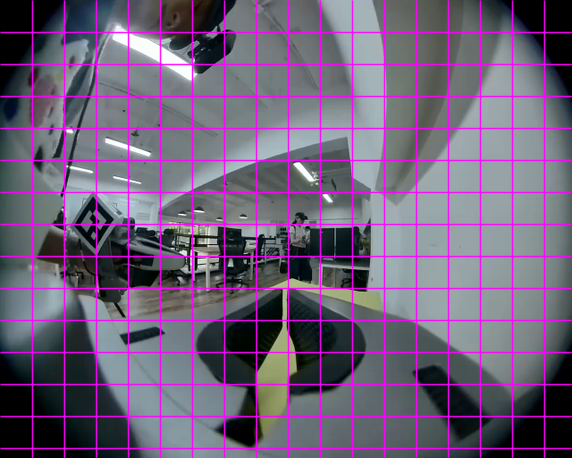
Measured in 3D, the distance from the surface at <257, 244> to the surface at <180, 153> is 411 centimeters.
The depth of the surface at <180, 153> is 358 centimeters.
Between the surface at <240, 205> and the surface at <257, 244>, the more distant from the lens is the surface at <240, 205>.
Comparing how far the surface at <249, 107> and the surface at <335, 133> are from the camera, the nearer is the surface at <335, 133>.
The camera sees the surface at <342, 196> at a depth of 557 centimeters.
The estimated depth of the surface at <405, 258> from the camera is 71 centimeters.
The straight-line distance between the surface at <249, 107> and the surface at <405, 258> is 325 centimeters.
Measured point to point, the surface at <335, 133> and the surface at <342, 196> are 464 centimeters apart.
